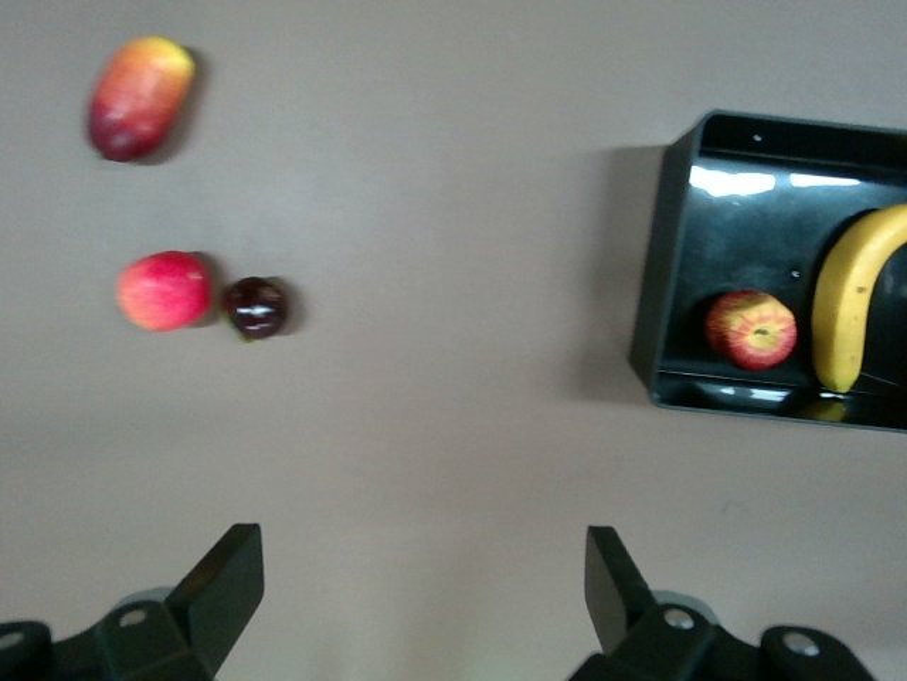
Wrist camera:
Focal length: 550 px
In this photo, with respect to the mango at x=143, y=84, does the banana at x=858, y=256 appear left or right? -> right
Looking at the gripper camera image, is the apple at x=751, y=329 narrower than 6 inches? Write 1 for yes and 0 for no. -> 1
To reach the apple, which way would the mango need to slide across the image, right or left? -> right
